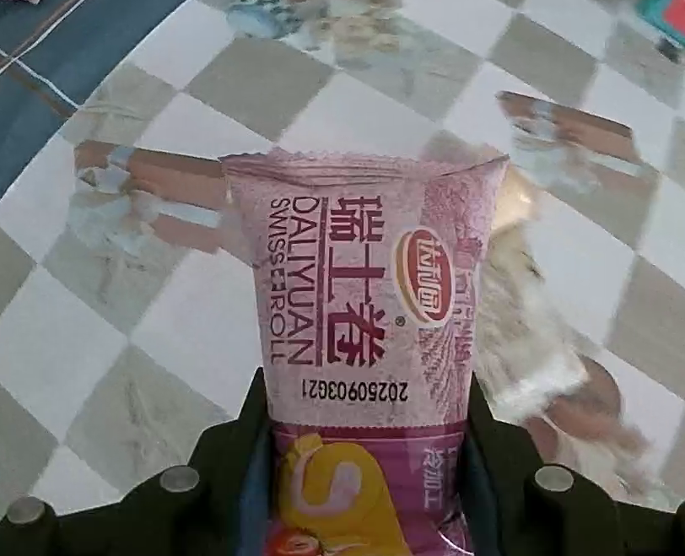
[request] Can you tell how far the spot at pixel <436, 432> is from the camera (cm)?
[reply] 9.0 cm.
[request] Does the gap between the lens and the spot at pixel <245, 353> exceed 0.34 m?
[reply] Nope.
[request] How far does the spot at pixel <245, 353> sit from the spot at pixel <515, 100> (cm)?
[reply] 20.5 cm.
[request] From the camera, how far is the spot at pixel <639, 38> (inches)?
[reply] 12.1 in.
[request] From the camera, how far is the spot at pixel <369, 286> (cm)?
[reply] 9.3 cm.
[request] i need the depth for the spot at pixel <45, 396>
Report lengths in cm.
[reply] 21.3 cm.
